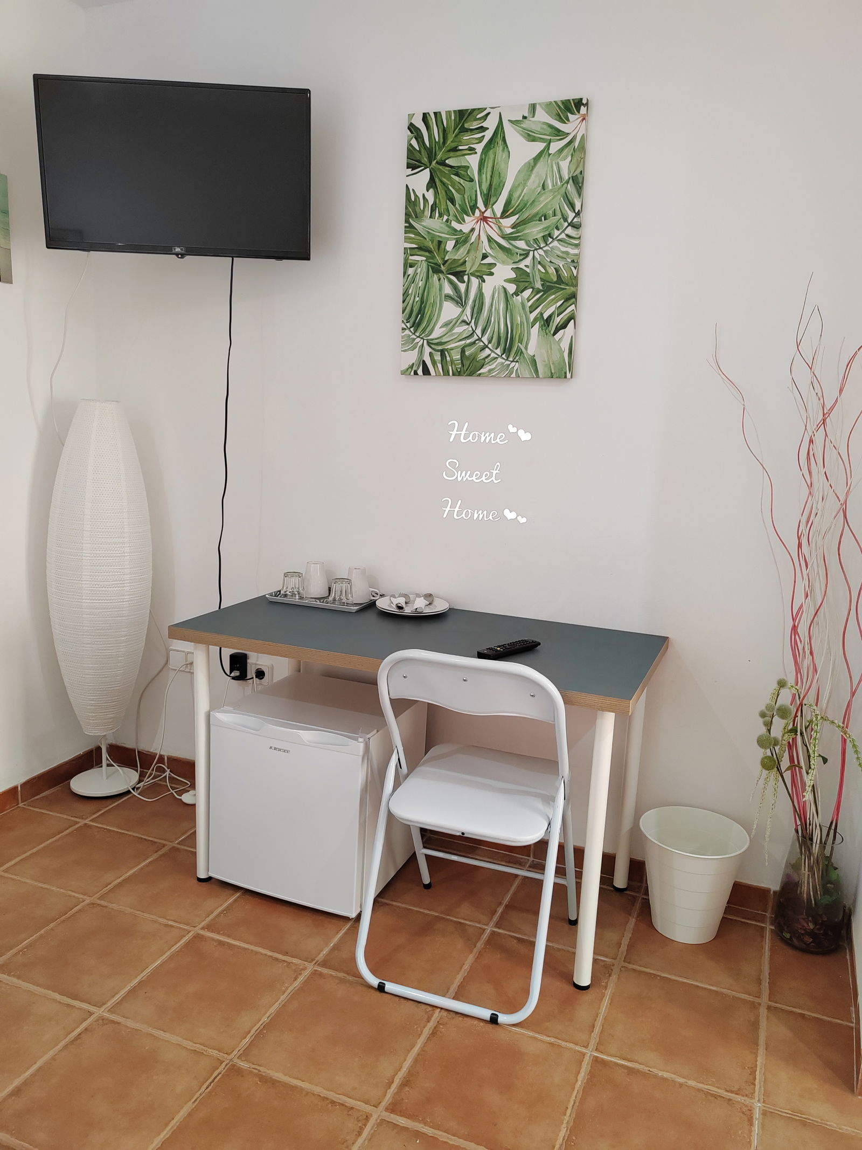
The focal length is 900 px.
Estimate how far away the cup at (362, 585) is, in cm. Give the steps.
Opposite edges: (363, 567), (363, 603)
True size: about 10.8 cm
Apparent size = 603 - 567 = 36 px
Distance from the camera = focal length * true size / apparent size = 900 * 10.8 / 36 = 270.0 cm
